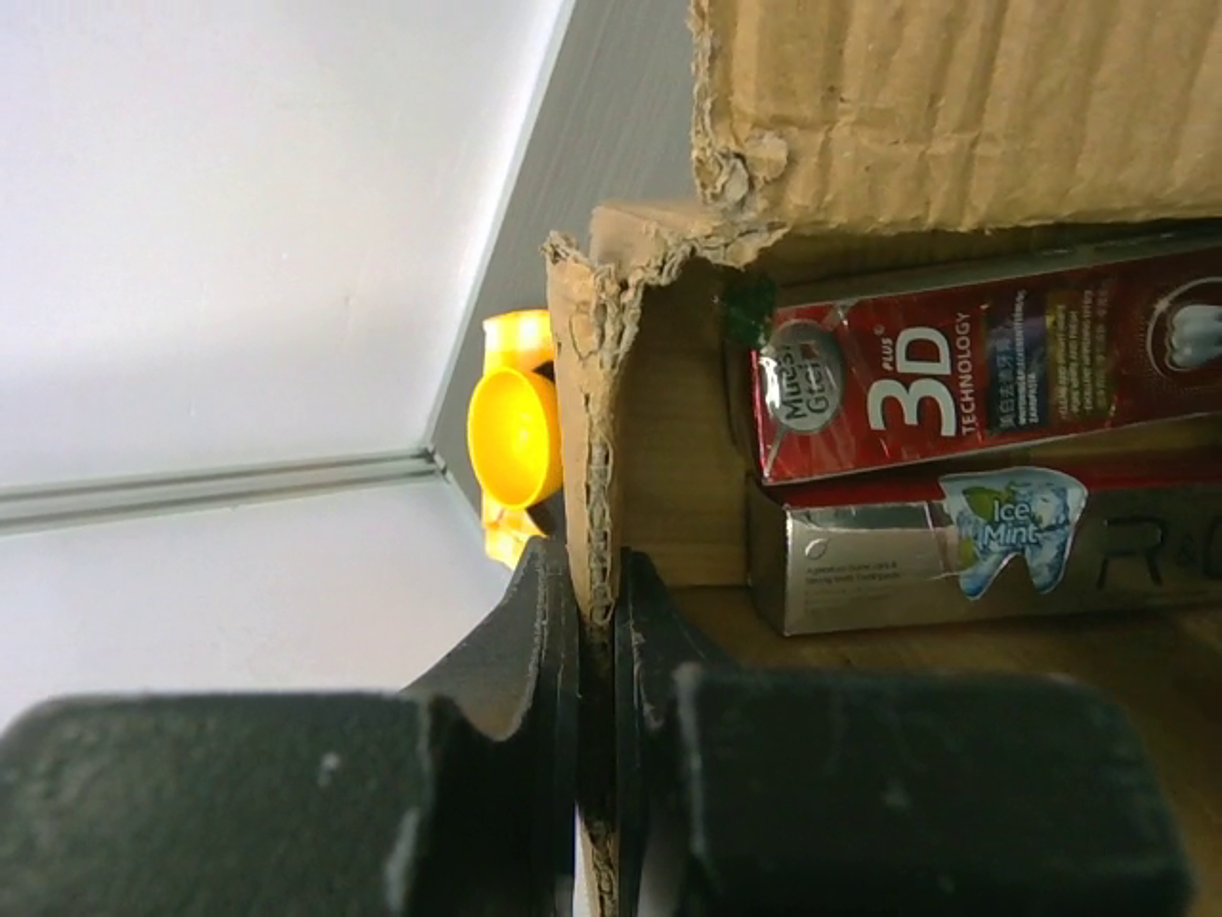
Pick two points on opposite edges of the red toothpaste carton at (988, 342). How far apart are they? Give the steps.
True span ≈ 5.7 cm
Endpoints: (977, 265), (1003, 446)
Apparent span = √((1003 − 977)² + (446 − 265)²) = 183 px
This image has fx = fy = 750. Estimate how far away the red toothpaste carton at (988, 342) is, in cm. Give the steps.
Depth = focal length × true span ÷ apparent span = 750 × 5.7 ÷ 183 = 23.4 cm
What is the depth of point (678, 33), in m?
0.502
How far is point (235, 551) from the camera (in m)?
0.691
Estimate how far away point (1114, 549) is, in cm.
25.3
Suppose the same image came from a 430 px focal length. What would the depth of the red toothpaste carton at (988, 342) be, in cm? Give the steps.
Depth = focal length × true span ÷ apparent span = 430 × 5.7 ÷ 183 = 13.4 cm
